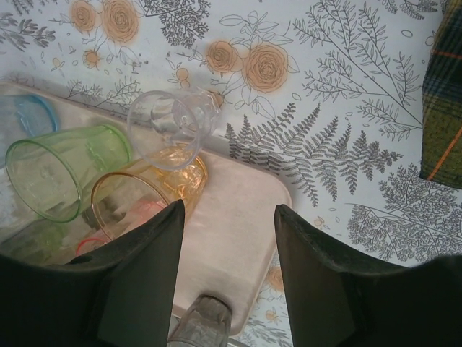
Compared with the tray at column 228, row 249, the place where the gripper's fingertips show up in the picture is higher.
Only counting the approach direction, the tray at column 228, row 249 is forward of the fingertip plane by 7 centimetres.
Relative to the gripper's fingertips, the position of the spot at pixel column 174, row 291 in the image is lower.
